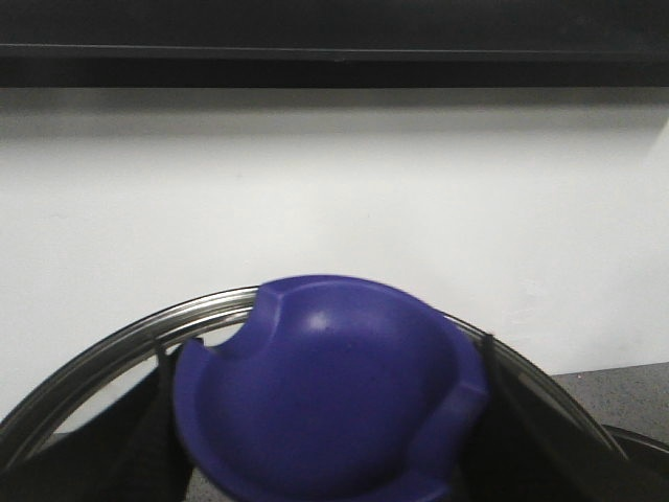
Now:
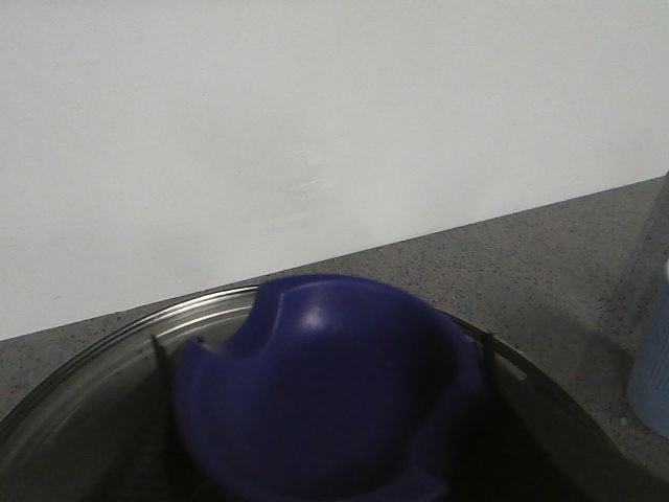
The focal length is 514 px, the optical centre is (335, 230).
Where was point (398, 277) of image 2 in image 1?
[600, 405]
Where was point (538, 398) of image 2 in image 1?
on the gripper
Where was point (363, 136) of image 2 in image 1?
[576, 276]
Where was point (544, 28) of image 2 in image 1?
out of view
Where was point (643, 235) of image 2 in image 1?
out of view
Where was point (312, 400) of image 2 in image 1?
moved
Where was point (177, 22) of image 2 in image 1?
[450, 190]
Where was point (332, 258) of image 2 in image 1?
hidden
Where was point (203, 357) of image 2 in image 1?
on the gripper
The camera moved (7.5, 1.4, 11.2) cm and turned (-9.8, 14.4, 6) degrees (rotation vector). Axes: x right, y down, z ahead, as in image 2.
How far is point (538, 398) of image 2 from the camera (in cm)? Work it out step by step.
Same point in image 1: it moves with the camera, so can't triangulate
Depth by eye ≈ 8.9 cm
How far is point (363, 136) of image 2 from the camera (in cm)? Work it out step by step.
Same point in image 1: (576, 276)
Lens distortion: small
Without the rotation = (576, 276) rotated by (9.8, -14.4, -6) degrees = (431, 170)
Shift in x = 431 − 363 = 68 px
Pixels from centre = 431 − 335 = 96 px
Depth = (focal length × move right − pixels from centre × move ahead) / shift = (514 × 7.5 − 96 × 11.2) / 68 = (3855 − 1075.2) / 68 = 2779.8 / 68 = 40.9 cm
